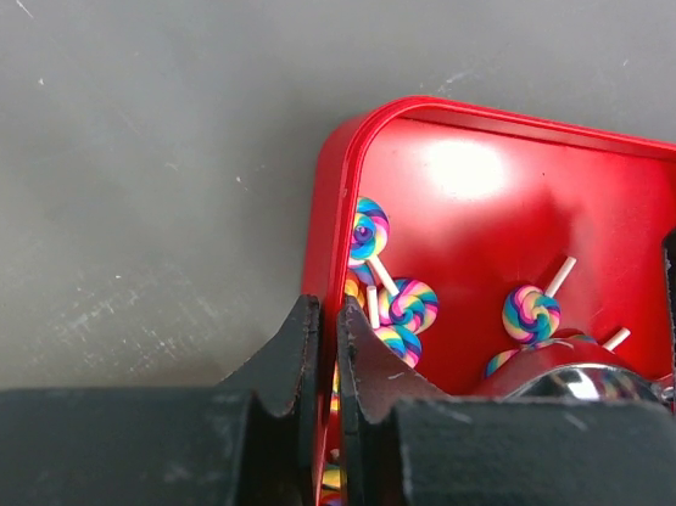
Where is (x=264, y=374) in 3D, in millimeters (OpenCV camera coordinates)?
(-13, 22, 86)

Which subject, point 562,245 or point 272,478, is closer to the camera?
point 272,478

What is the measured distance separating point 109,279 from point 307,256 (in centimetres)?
7.4

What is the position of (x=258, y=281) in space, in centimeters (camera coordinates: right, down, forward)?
(-3.1, 1.1, 18.4)

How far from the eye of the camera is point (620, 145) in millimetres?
177

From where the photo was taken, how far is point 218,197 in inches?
6.88

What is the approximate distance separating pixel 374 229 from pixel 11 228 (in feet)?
0.426

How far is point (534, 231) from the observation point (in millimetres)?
194

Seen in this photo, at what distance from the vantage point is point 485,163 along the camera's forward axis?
185 millimetres

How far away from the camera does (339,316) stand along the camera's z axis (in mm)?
123

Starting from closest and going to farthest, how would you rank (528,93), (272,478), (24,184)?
1. (272,478)
2. (24,184)
3. (528,93)

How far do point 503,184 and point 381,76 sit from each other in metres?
0.063

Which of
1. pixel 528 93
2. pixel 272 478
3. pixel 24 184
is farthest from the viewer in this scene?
pixel 528 93

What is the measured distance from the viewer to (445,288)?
0.191 m

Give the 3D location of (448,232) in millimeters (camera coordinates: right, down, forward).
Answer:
(43, -8, 187)

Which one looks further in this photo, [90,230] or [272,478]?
[90,230]

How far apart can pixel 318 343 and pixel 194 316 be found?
9.4cm

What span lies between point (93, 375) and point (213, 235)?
0.072 metres

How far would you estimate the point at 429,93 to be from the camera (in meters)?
0.180

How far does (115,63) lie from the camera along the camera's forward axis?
15.9 cm

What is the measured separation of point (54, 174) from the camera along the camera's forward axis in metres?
0.163

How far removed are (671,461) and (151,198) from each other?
16.9 cm
